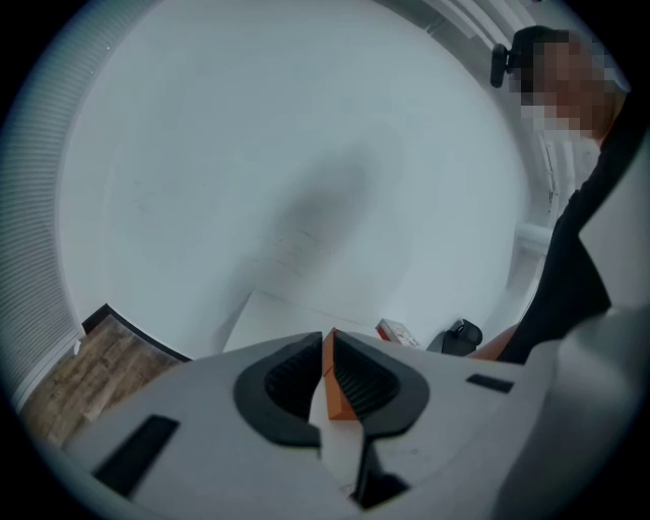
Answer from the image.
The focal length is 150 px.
[INFO] deeper of the spot at <390, 151> and the spot at <460, 284>: the spot at <460, 284>
[INFO] far object the spot at <404, 299> vs the spot at <220, 183>: the spot at <404, 299>
[INFO] the spot at <286, 239> distance from viewpoint: 55 cm
[INFO] the spot at <312, 274> depth: 61 cm
[INFO] the spot at <253, 209> distance to camera: 50 cm
